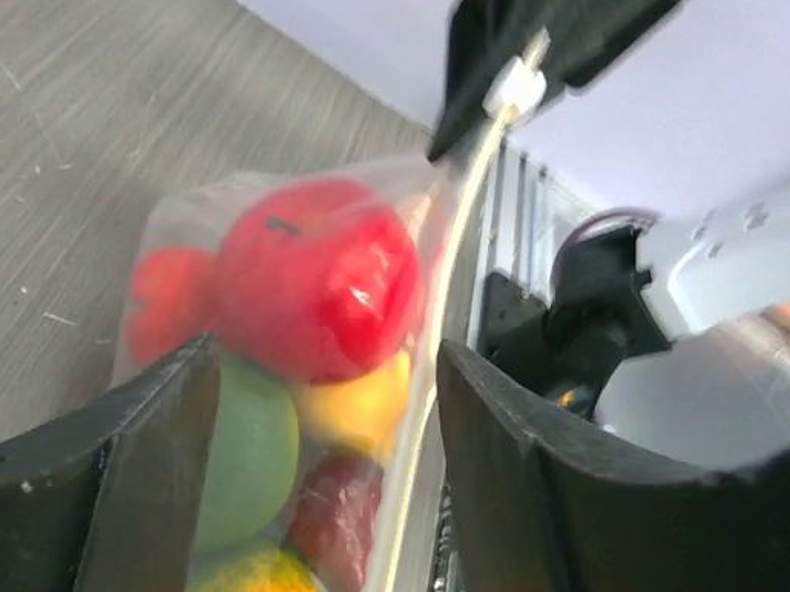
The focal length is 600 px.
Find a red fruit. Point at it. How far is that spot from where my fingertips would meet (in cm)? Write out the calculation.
Where the fingertips would meet: pixel (325, 349), depth ≈ 14.9 cm
Red fruit: pixel (332, 529), depth ≈ 23.6 cm
Forward = object depth − fingertip depth = 23.6 − 14.9 = 8.7 cm
Right of the fingertips ≈ 0.1 cm
Down from the fingertips ≈ 8.1 cm
Total distance = √(forward² + right² + down²) = √(8.7² + 0.1² + 8.1²) = 11.9 cm
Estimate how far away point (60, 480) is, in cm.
6.4
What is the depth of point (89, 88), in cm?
43.0
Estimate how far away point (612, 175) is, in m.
0.692
